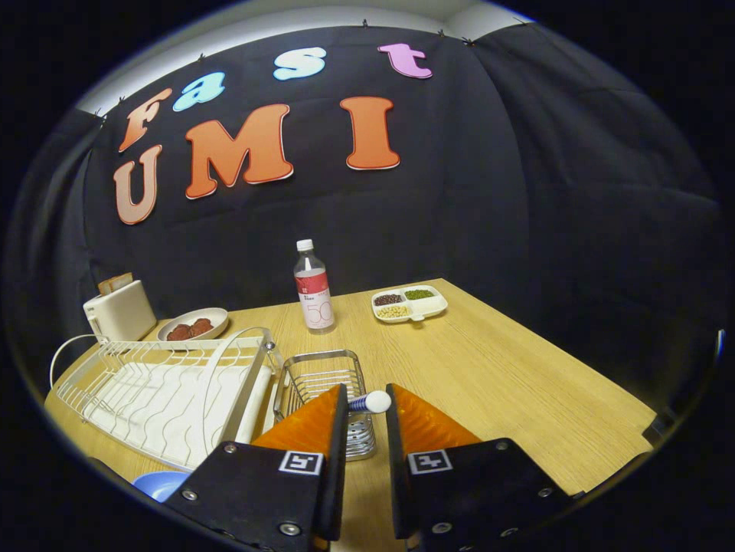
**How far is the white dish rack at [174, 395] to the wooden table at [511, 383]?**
46.2 centimeters

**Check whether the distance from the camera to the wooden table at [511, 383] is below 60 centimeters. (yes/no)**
Yes

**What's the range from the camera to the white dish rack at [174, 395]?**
24.0 centimeters

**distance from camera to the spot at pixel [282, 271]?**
68.2 centimeters

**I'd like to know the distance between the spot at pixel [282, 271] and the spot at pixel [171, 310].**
45.5 centimeters

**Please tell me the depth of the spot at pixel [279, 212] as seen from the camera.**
64.1 centimeters

